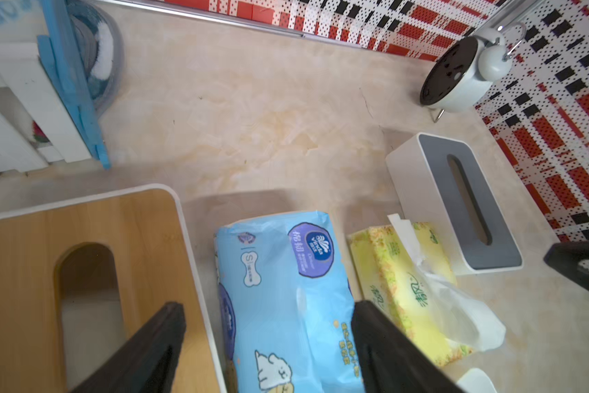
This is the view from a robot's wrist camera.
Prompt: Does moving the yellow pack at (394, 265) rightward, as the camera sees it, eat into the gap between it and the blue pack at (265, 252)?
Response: no

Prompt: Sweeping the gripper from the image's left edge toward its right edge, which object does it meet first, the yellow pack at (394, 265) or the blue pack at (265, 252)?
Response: the blue pack

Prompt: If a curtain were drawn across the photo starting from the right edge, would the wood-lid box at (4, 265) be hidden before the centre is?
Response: no

